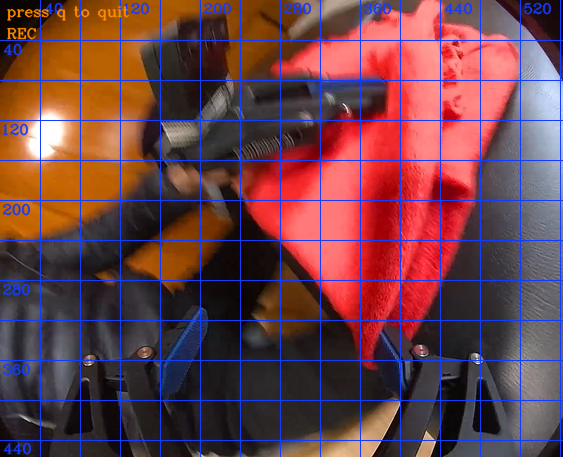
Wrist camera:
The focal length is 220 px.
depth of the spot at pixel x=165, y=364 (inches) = 2.5
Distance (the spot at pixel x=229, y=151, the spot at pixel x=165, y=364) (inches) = 4.5
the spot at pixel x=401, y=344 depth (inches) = 2.9
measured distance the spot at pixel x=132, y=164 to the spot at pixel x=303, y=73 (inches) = 45.7
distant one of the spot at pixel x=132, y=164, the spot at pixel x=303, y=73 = spot at pixel x=132, y=164
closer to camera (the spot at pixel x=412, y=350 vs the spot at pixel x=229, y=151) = spot at pixel x=412, y=350
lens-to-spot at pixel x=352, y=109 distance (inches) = 4.2
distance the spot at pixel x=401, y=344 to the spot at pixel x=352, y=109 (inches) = 5.1
